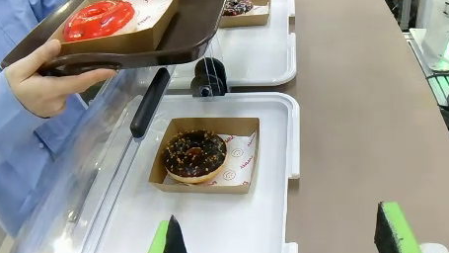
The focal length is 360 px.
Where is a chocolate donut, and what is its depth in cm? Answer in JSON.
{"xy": [194, 154], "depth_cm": 50.1}
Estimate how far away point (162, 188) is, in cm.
46.6
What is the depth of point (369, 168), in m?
0.489
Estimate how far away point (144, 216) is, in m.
0.462
